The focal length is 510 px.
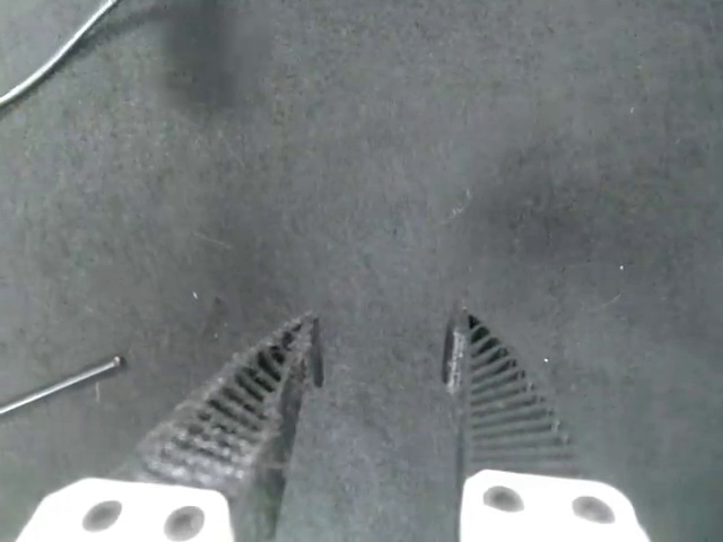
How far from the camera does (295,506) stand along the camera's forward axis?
0.647ft

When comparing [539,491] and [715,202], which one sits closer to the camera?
[539,491]

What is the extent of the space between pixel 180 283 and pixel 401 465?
10.8 centimetres

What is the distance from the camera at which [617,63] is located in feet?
0.572

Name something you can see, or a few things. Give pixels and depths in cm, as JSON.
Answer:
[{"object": "worktop", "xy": [531, 136], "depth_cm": 17.9}]

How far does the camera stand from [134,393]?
20.3cm

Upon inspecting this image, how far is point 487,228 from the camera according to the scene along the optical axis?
183 mm

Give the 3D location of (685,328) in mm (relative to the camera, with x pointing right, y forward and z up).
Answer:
(113, 176, -22)

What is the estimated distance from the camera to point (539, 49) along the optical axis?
0.177 metres

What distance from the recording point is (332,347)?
19.2cm

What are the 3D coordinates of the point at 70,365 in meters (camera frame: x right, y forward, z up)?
(-0.113, 0.205, -0.041)

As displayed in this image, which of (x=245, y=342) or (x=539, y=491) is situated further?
(x=245, y=342)

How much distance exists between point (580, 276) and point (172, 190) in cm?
15.3

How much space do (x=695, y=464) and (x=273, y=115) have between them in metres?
0.194

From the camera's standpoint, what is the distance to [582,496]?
0.076 meters

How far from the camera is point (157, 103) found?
195 millimetres

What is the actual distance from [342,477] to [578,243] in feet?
0.398

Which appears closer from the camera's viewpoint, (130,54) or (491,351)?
(491,351)
